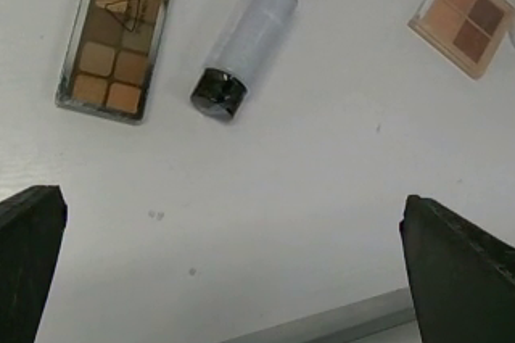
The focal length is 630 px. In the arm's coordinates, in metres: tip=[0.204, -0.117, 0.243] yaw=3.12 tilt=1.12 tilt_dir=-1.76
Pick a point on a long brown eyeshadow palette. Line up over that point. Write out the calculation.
Long brown eyeshadow palette: pixel (123, 7)
Where the gripper would land: (112, 242)
Gap right in the image: about -0.002 m
Gap up in the image: about 0.142 m
Image right, in the arm's axes = (cos(yaw), sin(yaw)) = (cos(3.12), sin(3.12)) = (-1.000, 0.022)
Image up, in the arm's axes = (-sin(yaw), cos(yaw)) = (-0.022, -1.000)
Move = gap right * image right + gap up * image up = -0.002 * (-1.000, 0.022) + 0.142 * (-0.022, -1.000) = (-0.001, -0.142) m
New position = tip + move = (0.204, -0.117) + (-0.001, -0.142) = (0.203, -0.259) m
Distance to move = sqrt((-0.001)^2 + (-0.142)^2) = 0.142 m
Lined up to begin with (within 0.02 m)? 0.142 >= 0.02, so no
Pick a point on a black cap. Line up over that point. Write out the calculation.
Black cap: pixel (216, 95)
Where the gripper would land: (112, 242)
Gap right in the image: about 0.052 m
Gap up in the image: about 0.085 m
Image right, in the arm's axes = (cos(yaw), sin(yaw)) = (cos(3.12), sin(3.12)) = (-1.000, 0.022)
Image up, in the arm's axes = (-sin(yaw), cos(yaw)) = (-0.022, -1.000)
Move = gap right * image right + gap up * image up = 0.052 * (-1.000, 0.022) + 0.085 * (-0.022, -1.000) = (-0.054, -0.084) m
New position = tip + move = (0.204, -0.117) + (-0.054, -0.084) = (0.150, -0.201) m
Distance to move = sqrt((-0.054)^2 + (-0.084)^2) = 0.100 m
Lined up to begin with (within 0.02 m)? 0.100 >= 0.02, so no
